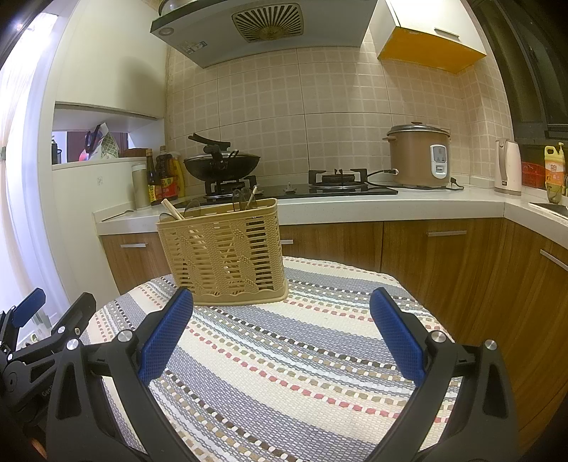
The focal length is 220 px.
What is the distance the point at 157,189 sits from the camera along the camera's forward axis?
904mm

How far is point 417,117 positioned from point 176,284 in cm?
126.0

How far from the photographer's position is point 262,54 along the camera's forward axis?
89.6cm

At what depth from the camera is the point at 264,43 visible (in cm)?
81.6

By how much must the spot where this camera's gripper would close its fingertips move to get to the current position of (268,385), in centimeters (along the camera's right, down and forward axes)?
(-1.6, 11.9, 5.1)

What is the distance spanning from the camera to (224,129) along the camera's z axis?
1049mm

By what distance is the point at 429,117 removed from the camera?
0.872m

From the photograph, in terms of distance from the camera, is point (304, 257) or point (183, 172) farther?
point (183, 172)

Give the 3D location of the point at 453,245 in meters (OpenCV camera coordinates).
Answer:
(0.492, 0.043, 0.492)

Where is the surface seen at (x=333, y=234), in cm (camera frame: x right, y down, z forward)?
(12.5, 0.9, 53.4)

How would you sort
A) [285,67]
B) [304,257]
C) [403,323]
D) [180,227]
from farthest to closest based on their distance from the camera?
[285,67], [304,257], [180,227], [403,323]

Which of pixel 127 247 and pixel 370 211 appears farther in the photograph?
pixel 127 247

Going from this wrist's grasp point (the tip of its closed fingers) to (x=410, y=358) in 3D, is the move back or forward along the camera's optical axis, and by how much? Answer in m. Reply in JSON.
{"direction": "back", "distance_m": 0.068}

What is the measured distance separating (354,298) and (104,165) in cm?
100.9

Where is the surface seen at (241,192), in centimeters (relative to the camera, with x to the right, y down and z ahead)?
(-15.6, -14.3, 80.2)

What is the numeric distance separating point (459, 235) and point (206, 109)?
4.197ft

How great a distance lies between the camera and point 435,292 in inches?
21.51

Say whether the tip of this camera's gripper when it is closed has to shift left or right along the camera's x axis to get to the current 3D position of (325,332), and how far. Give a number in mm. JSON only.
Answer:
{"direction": "right", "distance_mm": 51}

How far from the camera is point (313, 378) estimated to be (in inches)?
7.23

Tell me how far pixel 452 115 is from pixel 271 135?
3.481 ft

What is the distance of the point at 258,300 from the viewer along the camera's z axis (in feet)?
1.068

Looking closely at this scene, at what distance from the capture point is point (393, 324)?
79 mm

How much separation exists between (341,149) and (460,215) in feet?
2.269

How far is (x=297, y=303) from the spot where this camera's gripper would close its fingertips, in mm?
201

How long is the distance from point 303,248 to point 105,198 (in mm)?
830

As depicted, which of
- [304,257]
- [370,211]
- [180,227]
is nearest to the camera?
[180,227]
